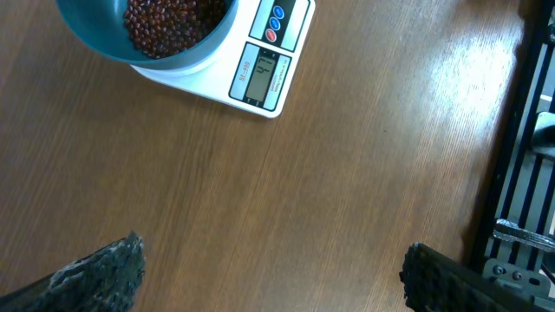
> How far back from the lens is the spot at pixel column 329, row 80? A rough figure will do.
I'd estimate 34 cm.
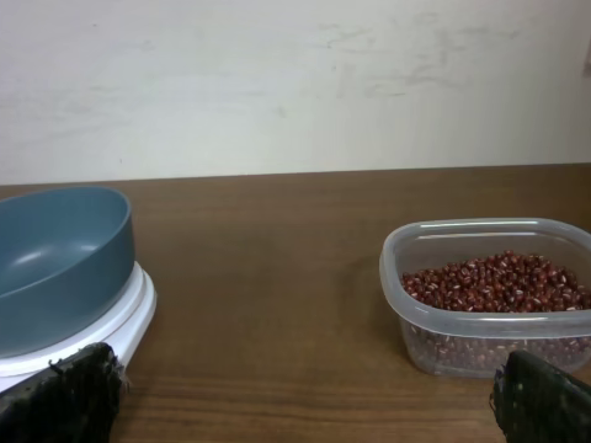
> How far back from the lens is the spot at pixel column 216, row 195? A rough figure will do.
I'd estimate 58 cm.
